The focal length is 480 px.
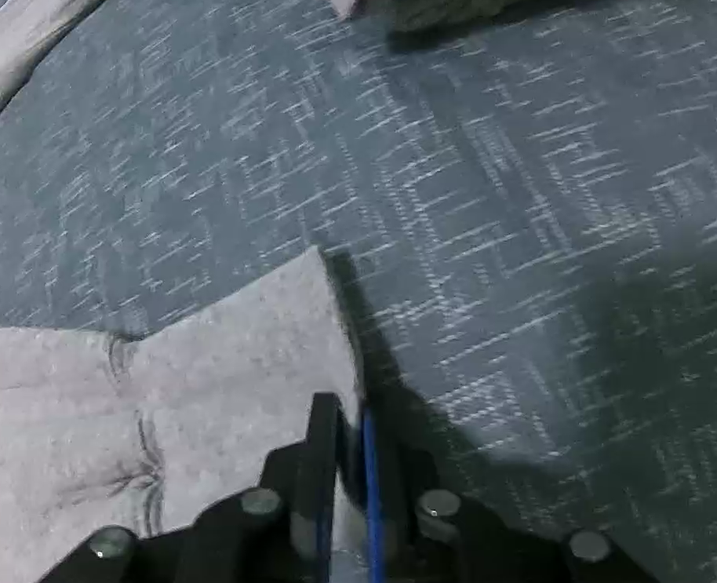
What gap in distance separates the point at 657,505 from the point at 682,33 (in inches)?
5.76

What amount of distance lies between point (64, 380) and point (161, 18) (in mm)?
193

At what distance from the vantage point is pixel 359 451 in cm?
11.5

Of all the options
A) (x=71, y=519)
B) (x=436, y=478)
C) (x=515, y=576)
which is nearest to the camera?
(x=515, y=576)

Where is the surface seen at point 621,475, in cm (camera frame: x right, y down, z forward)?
(6.5, 4.5, 9.9)

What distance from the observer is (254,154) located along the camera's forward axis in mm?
164

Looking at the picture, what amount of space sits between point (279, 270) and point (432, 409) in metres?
0.061

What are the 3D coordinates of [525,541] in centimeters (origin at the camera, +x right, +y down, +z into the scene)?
(3.1, 4.6, 7.6)

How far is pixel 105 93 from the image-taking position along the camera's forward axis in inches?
8.53

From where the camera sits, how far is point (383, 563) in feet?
0.236

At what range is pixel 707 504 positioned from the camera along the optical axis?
0.089 meters

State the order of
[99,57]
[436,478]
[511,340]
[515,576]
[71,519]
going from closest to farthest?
[515,576] → [436,478] → [511,340] → [71,519] → [99,57]

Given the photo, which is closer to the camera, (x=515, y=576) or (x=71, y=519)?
(x=515, y=576)

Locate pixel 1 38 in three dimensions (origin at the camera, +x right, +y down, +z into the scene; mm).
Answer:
(-304, -217, 285)

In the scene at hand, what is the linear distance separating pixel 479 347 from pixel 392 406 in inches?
1.08

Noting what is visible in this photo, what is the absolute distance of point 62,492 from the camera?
0.151 metres

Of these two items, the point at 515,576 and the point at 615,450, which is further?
the point at 615,450

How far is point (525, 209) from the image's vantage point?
4.92 inches

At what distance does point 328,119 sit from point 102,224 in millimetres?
109

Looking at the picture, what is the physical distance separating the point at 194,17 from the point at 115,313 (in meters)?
0.152

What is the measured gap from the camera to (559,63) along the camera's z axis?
0.133 metres

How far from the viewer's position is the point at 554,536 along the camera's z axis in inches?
3.96

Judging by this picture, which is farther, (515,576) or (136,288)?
(136,288)
